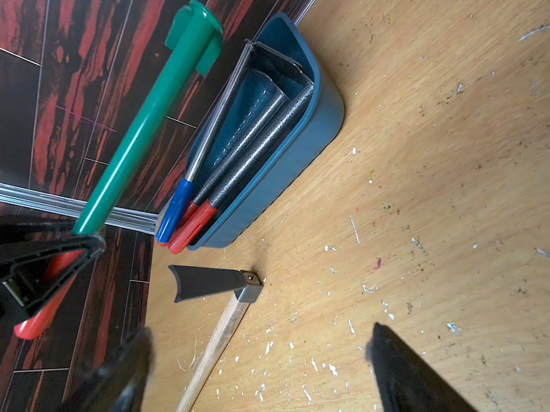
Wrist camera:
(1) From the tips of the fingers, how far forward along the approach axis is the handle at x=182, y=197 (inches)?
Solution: 13.1 in
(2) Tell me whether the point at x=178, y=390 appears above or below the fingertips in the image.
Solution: below
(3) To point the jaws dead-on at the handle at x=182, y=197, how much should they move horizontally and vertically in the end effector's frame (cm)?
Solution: 12.4 cm to the left, 12.1 cm down
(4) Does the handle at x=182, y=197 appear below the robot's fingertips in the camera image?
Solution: no
